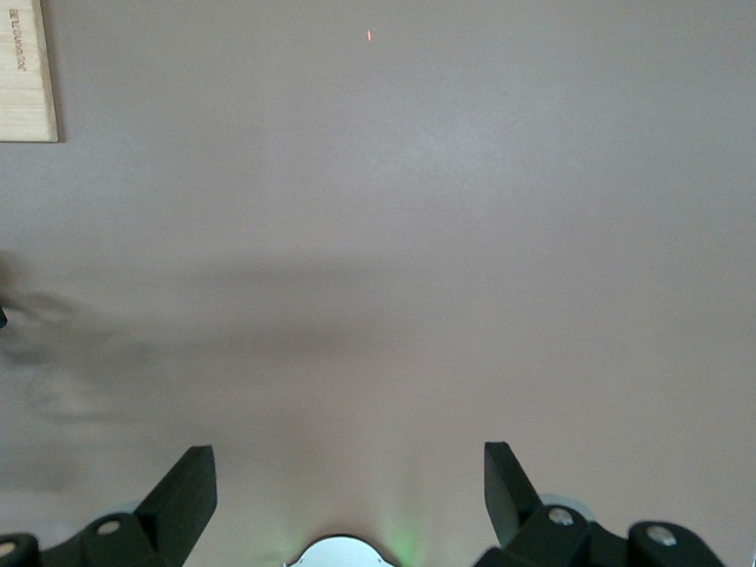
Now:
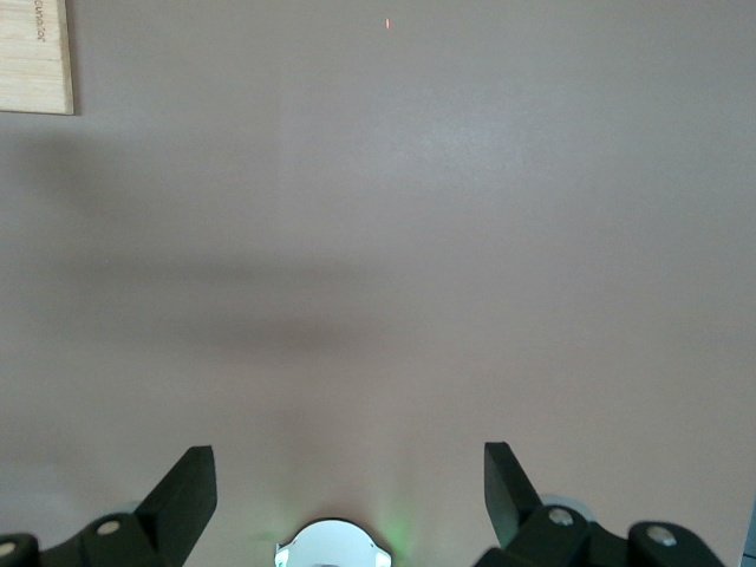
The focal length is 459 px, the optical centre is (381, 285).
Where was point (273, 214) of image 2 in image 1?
[263, 232]
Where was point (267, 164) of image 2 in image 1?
[255, 182]
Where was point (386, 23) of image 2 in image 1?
[368, 34]
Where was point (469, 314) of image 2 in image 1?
[466, 323]
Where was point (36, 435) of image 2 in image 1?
[35, 465]
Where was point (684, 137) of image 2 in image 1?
[673, 135]
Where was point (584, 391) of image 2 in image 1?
[585, 394]
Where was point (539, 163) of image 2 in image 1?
[528, 168]
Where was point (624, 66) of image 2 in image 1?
[609, 67]
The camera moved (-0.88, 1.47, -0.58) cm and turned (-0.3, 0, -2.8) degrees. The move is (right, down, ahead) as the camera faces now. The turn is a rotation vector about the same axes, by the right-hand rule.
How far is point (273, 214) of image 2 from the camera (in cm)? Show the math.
Same point in image 1: (263, 232)
Lens distortion: small
With the camera's turn undone = (263, 232) rotated by (0.3, 0, 2.8) degrees = (266, 224)
Disparity in y = 224 - 214 = 10 px
Pixels from centre = 224 - 285 = -61 px
Depth = (focal length · move down - pixels from centre · move ahead) / disparity = (459 · 1.47 - (-61) · (-0.58)) / 10 = (674.73 - 35.38) / 10 = 639.35 / 10 = 63.9 cm
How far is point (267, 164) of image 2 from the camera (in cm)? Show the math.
Same point in image 1: (255, 182)
Lens distortion: small
With the camera's turn undone = (255, 182) rotated by (0.3, 0, 2.8) degrees = (260, 173)
Disparity in y = 173 - 164 = 9 px, too small to triangulate
Depth ≈ 62.8 cm
